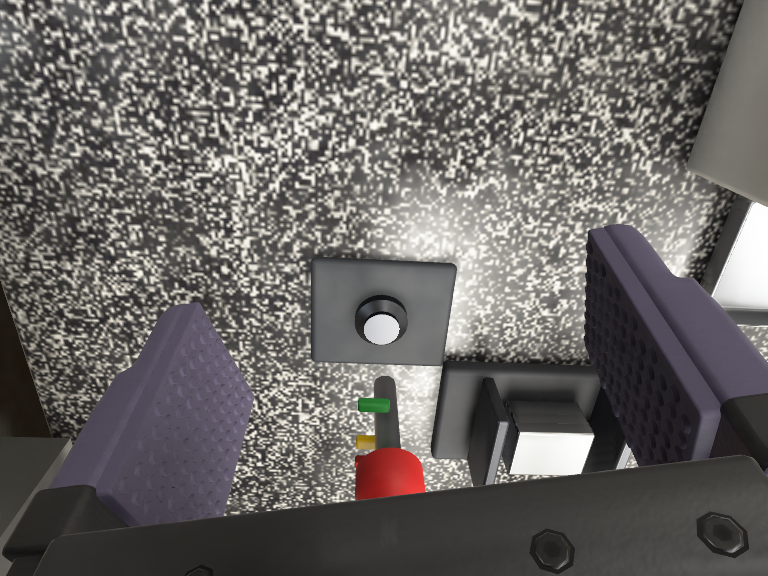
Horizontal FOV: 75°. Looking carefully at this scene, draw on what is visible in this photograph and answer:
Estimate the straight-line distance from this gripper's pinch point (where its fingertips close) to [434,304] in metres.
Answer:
0.363

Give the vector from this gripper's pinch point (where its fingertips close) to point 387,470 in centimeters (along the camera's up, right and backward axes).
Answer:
(-10.0, -0.2, -16.9)

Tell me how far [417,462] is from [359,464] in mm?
37

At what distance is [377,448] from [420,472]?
3.8 cm

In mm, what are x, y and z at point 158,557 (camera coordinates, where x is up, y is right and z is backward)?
(-36, -30, -66)

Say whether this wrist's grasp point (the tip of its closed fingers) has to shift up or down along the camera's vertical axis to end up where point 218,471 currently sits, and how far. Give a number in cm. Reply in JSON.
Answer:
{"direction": "down", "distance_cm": 3.5}

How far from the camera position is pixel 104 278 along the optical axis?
1.573 ft

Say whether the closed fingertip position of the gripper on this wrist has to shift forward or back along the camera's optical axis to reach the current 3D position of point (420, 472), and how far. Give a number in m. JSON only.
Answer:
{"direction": "forward", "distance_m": 0.181}

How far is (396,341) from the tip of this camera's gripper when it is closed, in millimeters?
382

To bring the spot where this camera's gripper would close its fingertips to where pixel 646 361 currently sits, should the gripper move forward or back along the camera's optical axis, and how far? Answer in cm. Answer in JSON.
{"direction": "back", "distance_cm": 4.1}

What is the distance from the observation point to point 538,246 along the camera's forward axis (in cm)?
47.9

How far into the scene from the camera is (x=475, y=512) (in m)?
0.061

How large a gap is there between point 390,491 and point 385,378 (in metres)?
0.114

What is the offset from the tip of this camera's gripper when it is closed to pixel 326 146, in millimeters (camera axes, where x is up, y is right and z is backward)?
(130, -53, -297)

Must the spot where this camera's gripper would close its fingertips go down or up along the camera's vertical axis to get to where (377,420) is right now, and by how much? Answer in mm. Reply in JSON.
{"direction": "down", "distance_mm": 86}

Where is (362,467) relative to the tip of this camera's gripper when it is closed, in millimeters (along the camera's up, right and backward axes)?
(-103, -17, -181)

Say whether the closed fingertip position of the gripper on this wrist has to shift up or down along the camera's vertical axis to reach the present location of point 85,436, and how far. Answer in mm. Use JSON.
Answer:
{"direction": "down", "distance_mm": 19}

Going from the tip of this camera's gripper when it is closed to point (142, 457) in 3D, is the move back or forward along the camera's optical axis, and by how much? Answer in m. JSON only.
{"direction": "back", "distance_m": 0.036}

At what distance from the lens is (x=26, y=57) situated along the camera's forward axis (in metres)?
0.389

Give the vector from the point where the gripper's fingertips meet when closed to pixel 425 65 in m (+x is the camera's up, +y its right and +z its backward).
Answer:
(0.188, 0.029, -0.270)
